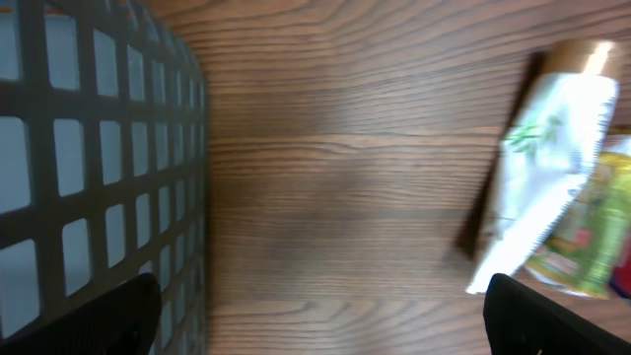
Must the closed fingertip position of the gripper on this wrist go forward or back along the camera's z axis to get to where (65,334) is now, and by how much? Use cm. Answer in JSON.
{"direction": "back", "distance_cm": 3.3}

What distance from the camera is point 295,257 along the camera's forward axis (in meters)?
0.311

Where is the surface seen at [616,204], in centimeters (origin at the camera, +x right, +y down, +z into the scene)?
(21.9, 1.9, 23.2)

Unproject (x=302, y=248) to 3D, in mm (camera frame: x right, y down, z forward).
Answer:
(-14, 67, 309)

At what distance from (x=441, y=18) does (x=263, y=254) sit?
10.50 inches

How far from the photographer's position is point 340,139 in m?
0.291

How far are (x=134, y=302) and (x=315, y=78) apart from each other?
240 mm

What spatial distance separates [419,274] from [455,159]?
11.4 centimetres

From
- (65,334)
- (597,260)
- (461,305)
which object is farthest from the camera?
(461,305)

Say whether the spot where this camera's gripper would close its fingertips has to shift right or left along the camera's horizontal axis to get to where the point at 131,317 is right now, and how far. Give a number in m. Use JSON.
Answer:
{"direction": "left", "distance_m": 0.047}

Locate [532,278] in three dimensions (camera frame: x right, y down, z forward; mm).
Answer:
(203, 94, 298)

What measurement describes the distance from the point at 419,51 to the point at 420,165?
0.099 m

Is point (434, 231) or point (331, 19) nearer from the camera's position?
point (331, 19)

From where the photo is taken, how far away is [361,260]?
1.008 ft

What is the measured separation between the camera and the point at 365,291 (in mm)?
312

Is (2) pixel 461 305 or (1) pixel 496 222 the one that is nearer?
(1) pixel 496 222

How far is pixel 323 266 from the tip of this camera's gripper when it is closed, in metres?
0.222

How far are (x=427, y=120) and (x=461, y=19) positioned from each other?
3.50 inches

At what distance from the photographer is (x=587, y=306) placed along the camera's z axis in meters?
0.300

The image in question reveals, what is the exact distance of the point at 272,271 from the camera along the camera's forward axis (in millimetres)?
315

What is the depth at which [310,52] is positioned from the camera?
28.2 cm

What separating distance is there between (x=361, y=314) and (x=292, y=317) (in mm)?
69

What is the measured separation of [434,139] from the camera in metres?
0.286

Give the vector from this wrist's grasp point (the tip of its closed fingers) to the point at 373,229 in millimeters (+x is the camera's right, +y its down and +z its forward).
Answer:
(54, 14, 207)

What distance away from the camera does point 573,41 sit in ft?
0.773

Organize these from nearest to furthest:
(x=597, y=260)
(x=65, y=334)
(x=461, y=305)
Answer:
(x=65, y=334)
(x=597, y=260)
(x=461, y=305)

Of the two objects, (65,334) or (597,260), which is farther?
(597,260)
